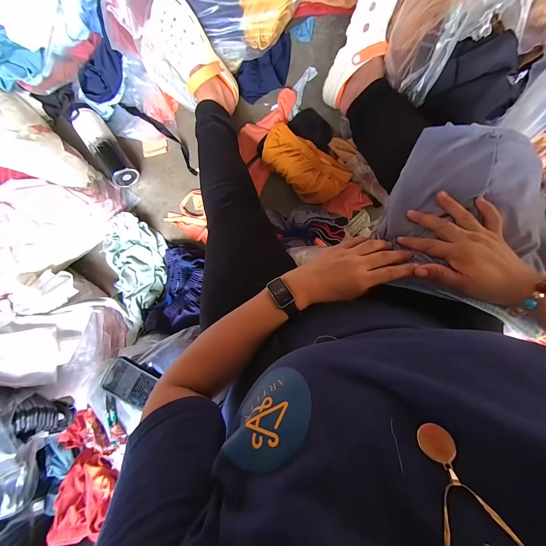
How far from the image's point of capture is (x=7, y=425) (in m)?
0.501

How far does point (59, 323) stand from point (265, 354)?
0.590m

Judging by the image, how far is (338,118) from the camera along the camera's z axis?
2.272ft

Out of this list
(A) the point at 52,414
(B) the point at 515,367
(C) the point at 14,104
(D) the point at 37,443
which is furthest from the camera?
(C) the point at 14,104

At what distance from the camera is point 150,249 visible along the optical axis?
0.726 metres

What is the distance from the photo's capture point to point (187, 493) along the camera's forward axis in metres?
0.170

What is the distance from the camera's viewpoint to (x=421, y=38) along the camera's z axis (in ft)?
1.709

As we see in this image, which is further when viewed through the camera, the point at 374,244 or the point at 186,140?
the point at 186,140

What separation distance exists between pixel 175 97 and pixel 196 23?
7.06 inches

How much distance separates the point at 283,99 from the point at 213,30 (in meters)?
0.231

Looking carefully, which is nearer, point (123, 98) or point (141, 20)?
point (141, 20)

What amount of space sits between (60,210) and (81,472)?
2.119 feet

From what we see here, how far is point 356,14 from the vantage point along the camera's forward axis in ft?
1.865

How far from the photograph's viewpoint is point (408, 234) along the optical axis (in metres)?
0.375

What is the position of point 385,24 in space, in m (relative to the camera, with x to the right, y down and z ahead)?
(0.252, -0.555, 0.557)

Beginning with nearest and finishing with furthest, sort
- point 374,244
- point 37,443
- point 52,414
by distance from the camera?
1. point 374,244
2. point 52,414
3. point 37,443

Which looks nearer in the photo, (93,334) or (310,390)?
(310,390)

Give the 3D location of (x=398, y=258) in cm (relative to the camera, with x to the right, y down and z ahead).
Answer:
(17.6, -2.0, 35.0)

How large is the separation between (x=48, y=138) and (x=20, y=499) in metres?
0.918

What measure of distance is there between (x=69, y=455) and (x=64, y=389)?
19.4cm

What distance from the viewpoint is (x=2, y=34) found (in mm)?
653

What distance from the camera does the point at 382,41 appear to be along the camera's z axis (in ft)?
1.835

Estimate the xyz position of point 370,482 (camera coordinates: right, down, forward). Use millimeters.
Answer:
(53, 114, 136)
